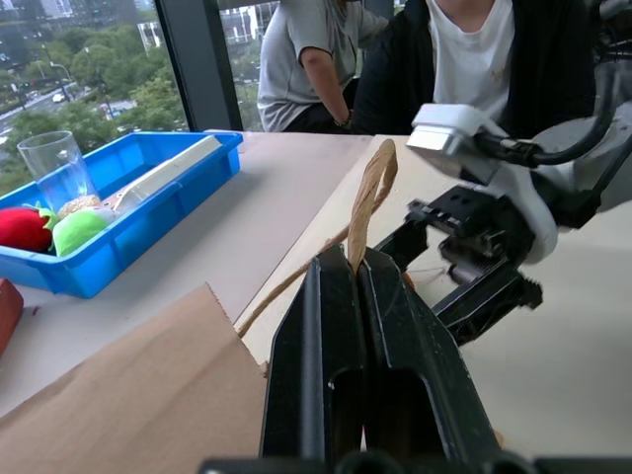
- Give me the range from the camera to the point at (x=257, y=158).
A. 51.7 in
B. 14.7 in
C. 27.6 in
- C. 27.6 in
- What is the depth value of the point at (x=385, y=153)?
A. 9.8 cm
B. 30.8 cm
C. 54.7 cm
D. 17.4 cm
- A. 9.8 cm
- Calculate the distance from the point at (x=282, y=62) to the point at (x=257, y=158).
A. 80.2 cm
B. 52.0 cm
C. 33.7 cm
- B. 52.0 cm
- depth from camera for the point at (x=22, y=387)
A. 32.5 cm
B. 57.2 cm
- A. 32.5 cm
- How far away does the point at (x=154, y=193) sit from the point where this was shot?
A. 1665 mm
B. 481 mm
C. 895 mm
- B. 481 mm
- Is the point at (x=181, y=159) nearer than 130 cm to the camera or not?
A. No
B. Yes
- B. Yes
